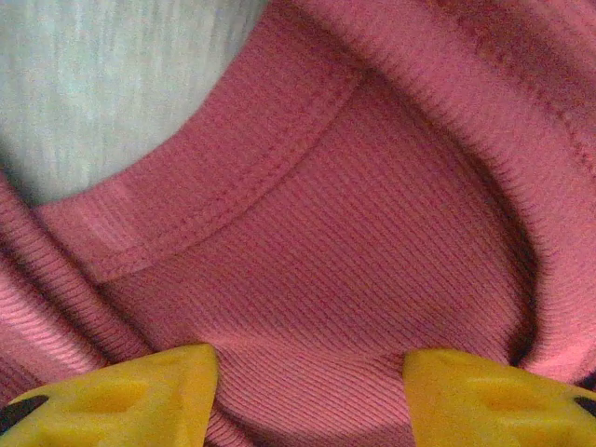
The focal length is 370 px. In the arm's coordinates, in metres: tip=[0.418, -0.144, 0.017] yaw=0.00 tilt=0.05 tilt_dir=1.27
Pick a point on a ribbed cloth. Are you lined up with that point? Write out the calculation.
Ribbed cloth: pixel (373, 196)
Going straight down, the gripper lands at: (307, 361)
Offset right in the image: about 0.013 m
Offset up in the image: about 0.045 m
Image right, in the arm's axes = (cos(yaw), sin(yaw)) = (cos(0.00), sin(0.00)) = (1.000, 0.000)
Image up, in the arm's axes = (-sin(yaw), cos(yaw)) = (0.000, 1.000)
Move = offset right * image right + offset up * image up = 0.013 * (1.000, 0.000) + 0.045 * (0.000, 1.000) = (0.013, 0.045) m
New position = tip + move = (0.418, -0.144) + (0.013, 0.045) = (0.431, -0.099) m
Distance to move = sqrt(0.013^2 + 0.045^2) = 0.047 m
Lined up (within 0.02 m)? 0.047 >= 0.02, so no
